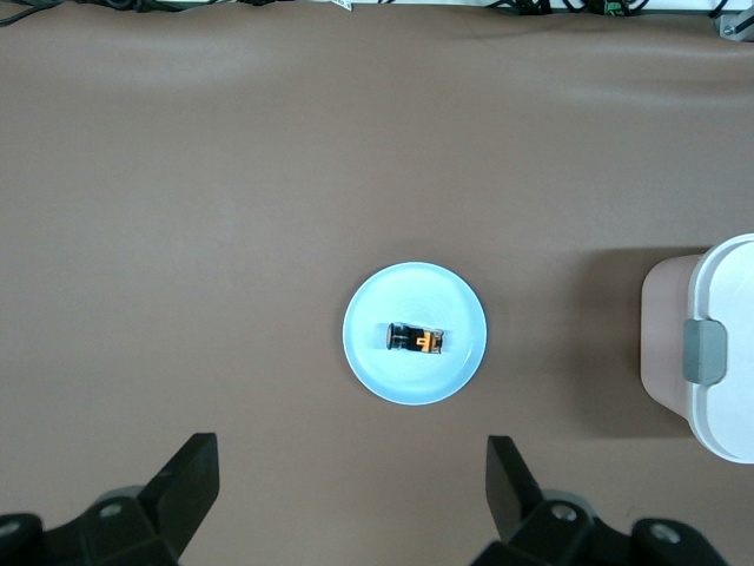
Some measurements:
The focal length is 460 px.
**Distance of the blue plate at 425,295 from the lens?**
Looks like 60.2cm.

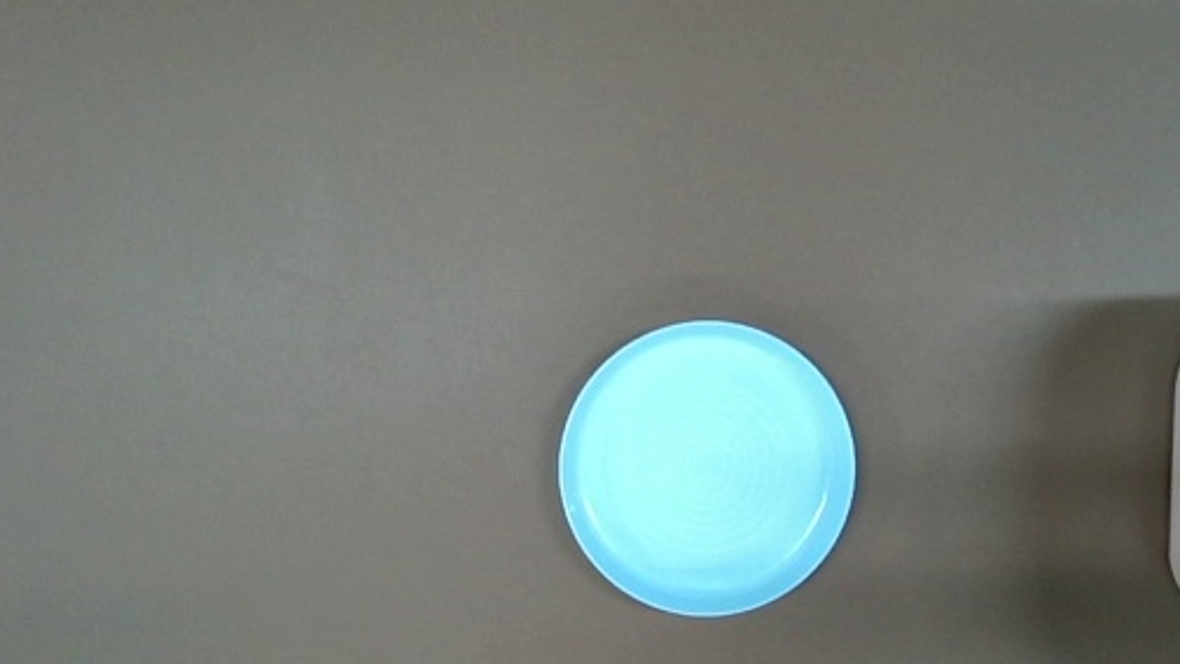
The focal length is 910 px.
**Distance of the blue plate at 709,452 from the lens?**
Looks like 58.0cm.

